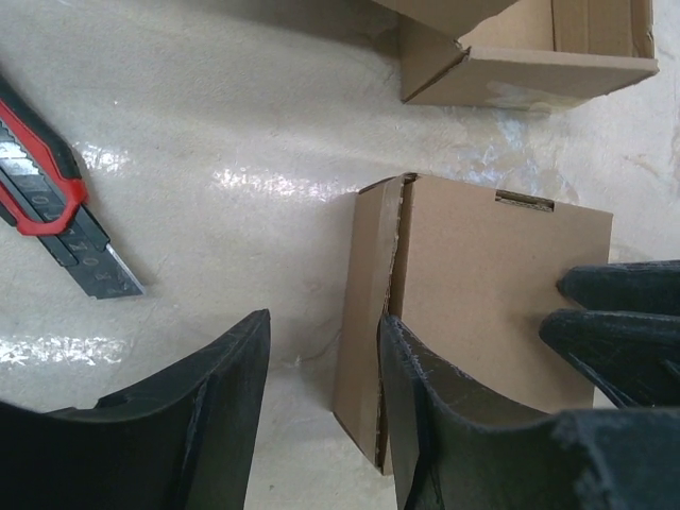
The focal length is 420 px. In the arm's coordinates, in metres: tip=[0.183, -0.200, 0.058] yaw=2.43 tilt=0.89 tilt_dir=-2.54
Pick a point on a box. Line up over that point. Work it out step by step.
Box: at (542, 55)
Spot straight below the gripper: (295, 310)
Offset right in the image ≈ 0.087 m
Offset up in the image ≈ 0.107 m
Image right, in the arm's axes = (cos(yaw), sin(yaw)) = (cos(2.43), sin(2.43)) = (-0.757, 0.653)
Image up, in the arm's axes = (-sin(yaw), cos(yaw)) = (-0.653, -0.757)
Move = offset right × image right + offset up × image up = 0.087 × (-0.757, 0.653) + 0.107 × (-0.653, -0.757) = (-0.136, -0.024) m
Goal = tip + move = (0.183, -0.200) + (-0.136, -0.024) = (0.047, -0.224) m
Distance to move = √((-0.136)² + (-0.024)²) = 0.138 m
Already lined up (within 0.02 m)? 0.138 ≥ 0.02, so no
